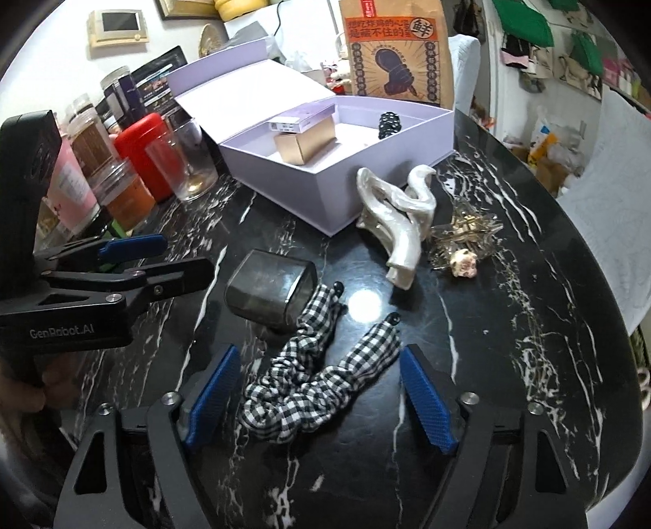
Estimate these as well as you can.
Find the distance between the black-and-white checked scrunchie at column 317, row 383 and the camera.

11.6 cm

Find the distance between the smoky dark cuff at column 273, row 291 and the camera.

13.7 cm

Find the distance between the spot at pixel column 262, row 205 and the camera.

26.3 cm

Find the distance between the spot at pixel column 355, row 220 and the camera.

21.3 cm

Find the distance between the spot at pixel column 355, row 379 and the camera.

11.8 cm

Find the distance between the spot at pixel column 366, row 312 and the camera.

15.6 cm

